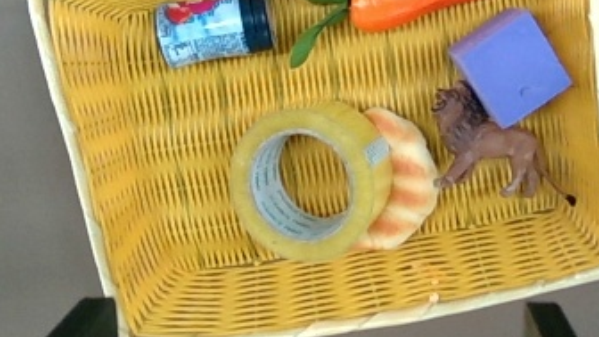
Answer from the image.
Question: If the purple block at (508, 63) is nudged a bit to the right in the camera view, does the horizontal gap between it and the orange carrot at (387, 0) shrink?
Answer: no

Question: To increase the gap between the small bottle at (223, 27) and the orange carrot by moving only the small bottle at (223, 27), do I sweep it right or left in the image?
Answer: left

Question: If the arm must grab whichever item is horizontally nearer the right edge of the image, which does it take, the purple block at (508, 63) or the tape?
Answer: the purple block

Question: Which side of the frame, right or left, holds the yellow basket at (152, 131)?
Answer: left

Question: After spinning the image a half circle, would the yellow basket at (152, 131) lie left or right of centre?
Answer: right

